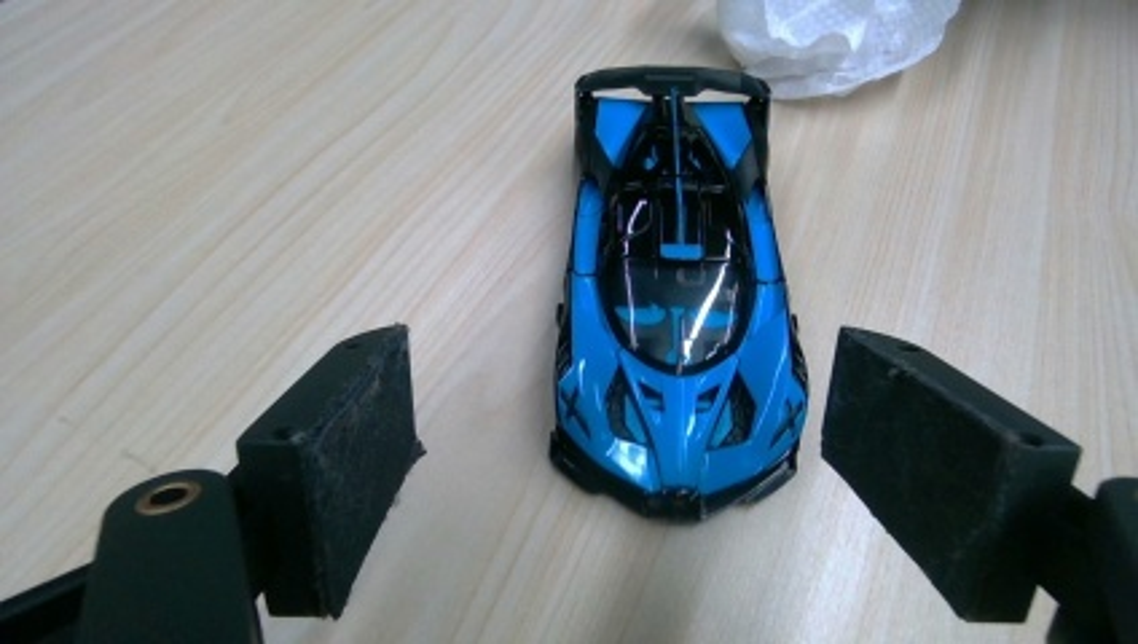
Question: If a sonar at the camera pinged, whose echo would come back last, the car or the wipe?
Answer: the wipe

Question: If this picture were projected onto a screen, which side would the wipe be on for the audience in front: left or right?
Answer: right

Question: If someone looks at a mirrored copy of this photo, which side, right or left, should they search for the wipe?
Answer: left

